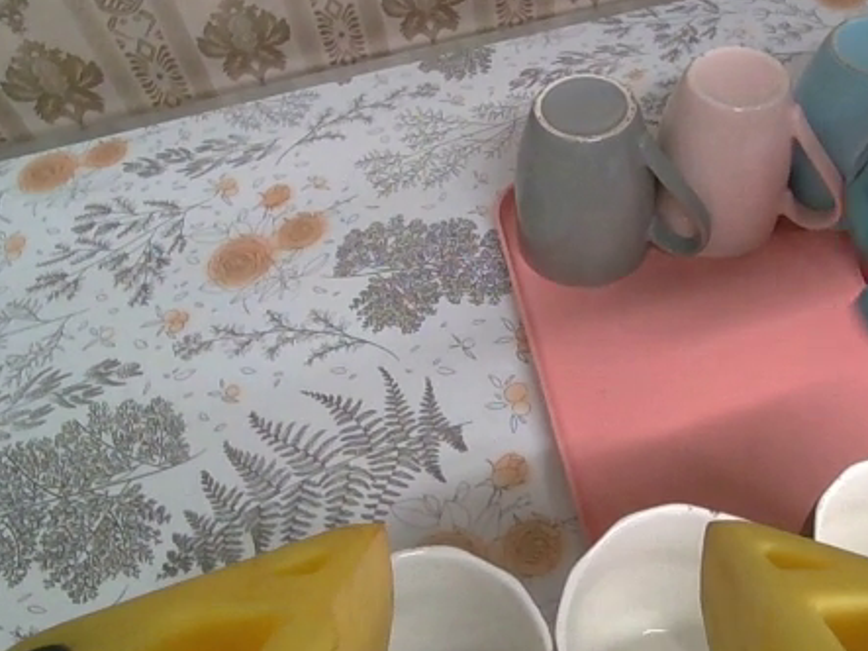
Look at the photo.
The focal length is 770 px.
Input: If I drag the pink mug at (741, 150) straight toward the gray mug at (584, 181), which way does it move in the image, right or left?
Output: left
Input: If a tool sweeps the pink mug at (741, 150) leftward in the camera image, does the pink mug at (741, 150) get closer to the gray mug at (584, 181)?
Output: yes
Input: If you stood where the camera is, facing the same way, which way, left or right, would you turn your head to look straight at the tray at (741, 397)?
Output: right
